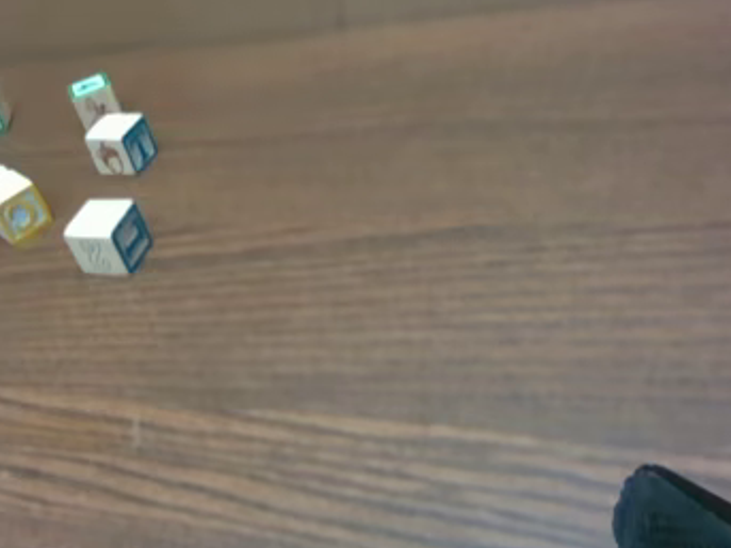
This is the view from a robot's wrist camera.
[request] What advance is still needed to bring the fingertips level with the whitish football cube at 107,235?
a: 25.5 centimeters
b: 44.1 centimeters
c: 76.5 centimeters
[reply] a: 25.5 centimeters
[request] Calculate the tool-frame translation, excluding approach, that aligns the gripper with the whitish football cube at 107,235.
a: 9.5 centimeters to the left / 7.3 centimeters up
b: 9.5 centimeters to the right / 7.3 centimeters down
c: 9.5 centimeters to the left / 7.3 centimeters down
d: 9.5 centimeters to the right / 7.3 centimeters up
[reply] c: 9.5 centimeters to the left / 7.3 centimeters down
